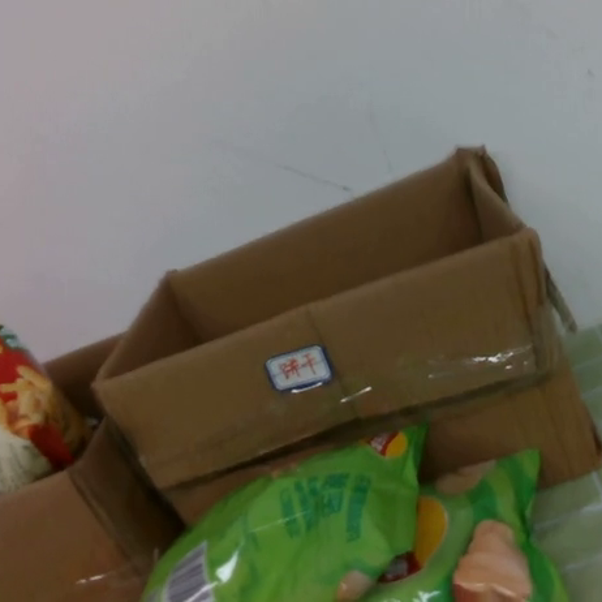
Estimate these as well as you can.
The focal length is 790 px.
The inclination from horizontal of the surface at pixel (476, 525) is 9 deg.
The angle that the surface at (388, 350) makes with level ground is 89 deg.
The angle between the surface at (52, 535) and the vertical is 4 deg.
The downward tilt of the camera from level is 21 deg.
